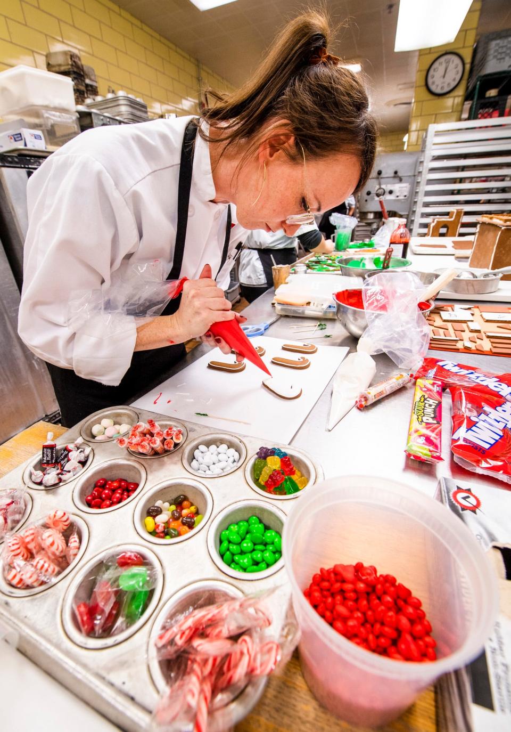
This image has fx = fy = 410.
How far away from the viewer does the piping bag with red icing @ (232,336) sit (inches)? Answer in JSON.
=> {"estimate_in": 22.4}
